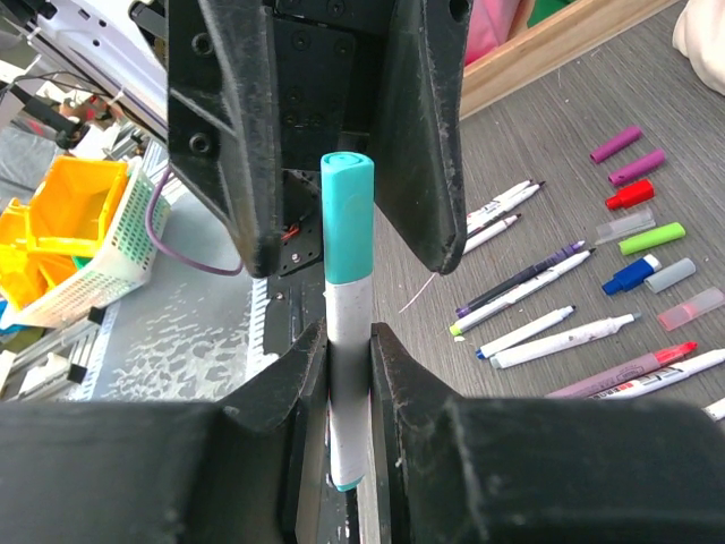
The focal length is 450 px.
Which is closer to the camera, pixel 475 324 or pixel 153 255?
pixel 475 324

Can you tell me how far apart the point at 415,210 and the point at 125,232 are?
0.722 meters

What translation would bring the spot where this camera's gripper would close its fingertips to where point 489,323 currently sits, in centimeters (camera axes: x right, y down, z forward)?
(11.6, 2.2, 23.0)

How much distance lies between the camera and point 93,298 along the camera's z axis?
2.557 feet

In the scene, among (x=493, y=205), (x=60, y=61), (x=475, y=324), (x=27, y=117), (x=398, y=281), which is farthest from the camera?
(x=27, y=117)

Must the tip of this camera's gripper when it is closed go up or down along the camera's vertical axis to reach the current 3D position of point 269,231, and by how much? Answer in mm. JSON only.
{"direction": "up", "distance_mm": 28}

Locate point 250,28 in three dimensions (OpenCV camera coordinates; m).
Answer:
(-0.026, -0.060, 0.107)

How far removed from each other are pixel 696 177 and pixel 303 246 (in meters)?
0.403

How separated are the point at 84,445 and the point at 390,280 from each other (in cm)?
43.9

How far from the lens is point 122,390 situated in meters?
0.647

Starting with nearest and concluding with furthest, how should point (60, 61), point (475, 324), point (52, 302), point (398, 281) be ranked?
1. point (475, 324)
2. point (398, 281)
3. point (60, 61)
4. point (52, 302)

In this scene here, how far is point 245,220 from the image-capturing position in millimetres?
103

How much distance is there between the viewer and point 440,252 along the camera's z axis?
4.64 inches

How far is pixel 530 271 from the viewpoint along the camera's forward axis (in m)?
0.375

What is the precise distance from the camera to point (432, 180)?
12.2 centimetres

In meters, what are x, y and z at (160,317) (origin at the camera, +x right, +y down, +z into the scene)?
(-0.306, 0.064, 0.691)

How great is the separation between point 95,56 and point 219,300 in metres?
0.400

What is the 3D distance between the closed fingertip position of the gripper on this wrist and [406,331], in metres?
0.281

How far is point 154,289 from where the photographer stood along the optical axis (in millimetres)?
748

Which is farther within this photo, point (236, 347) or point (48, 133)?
point (48, 133)

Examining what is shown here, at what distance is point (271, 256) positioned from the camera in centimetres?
9.8

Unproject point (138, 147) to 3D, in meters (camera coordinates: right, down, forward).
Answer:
(-0.623, -0.370, 1.264)

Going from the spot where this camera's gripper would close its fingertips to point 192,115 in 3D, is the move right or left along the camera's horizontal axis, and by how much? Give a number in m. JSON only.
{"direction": "left", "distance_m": 0.051}

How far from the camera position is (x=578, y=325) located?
33.8 cm

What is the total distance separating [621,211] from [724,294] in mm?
99

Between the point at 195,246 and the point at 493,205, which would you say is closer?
the point at 493,205
